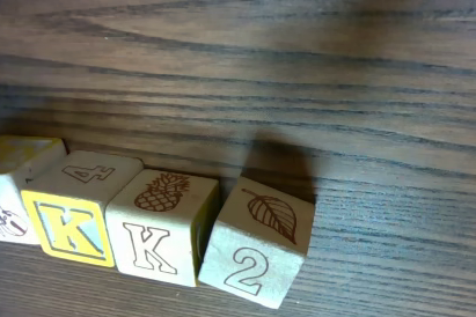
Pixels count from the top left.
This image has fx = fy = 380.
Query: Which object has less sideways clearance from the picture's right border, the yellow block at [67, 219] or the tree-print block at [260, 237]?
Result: the tree-print block
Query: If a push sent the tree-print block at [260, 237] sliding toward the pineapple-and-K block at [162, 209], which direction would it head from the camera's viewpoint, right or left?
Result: left
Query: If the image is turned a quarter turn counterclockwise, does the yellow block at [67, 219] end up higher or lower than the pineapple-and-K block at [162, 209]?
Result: lower
